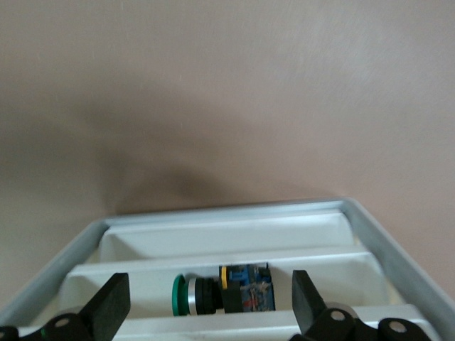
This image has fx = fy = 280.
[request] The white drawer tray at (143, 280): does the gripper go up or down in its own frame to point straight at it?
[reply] Down
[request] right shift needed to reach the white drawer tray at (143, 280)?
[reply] No
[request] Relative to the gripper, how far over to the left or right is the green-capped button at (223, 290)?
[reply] Right: 0.6 centimetres
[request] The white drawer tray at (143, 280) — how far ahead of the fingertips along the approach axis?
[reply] 6.1 centimetres
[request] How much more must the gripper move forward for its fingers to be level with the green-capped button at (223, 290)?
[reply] 3.1 centimetres
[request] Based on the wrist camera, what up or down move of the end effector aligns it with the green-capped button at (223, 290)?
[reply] Down: 2.4 centimetres
